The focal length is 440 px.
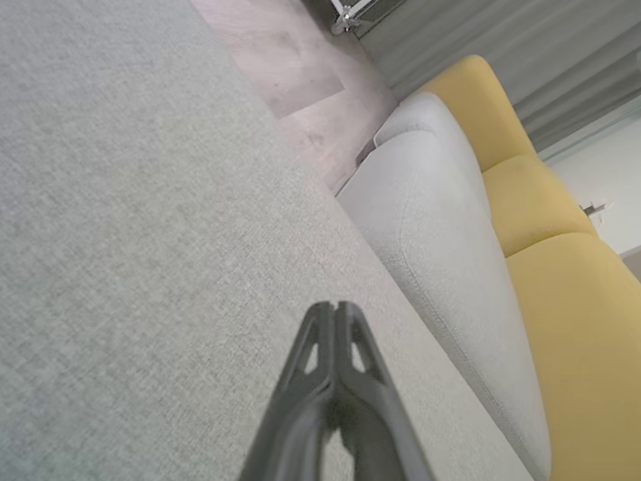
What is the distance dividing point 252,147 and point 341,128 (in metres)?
1.648

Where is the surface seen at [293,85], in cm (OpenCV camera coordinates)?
(-9.8, -55.9, 165.6)

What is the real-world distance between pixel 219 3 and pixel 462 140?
52.88 inches

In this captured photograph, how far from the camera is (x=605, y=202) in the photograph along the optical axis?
7.193ft

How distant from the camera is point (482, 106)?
103.25 inches

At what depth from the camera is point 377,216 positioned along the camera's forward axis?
75.4 cm

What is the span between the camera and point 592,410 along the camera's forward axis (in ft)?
2.830

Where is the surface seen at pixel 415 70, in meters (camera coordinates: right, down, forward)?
(0.720, -1.281, 3.449)

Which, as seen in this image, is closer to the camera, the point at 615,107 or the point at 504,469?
the point at 504,469

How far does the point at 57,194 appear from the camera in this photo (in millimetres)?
159

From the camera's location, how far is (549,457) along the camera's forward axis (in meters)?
0.751

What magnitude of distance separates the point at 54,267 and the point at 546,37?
376.9cm

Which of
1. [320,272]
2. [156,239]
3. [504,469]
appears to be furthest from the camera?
[504,469]

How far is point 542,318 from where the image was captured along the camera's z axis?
122.2 cm

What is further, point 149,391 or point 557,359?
point 557,359

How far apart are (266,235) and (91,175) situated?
0.327ft

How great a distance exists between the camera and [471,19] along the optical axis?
325.0 cm

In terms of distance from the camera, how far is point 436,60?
3391 mm

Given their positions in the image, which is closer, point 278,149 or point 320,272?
point 320,272

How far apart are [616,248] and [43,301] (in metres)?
2.151

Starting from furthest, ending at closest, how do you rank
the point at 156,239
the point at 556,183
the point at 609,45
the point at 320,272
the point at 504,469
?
the point at 609,45
the point at 556,183
the point at 504,469
the point at 320,272
the point at 156,239

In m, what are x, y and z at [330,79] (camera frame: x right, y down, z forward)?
(0.047, -0.750, 2.132)

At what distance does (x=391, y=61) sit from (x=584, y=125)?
1541mm
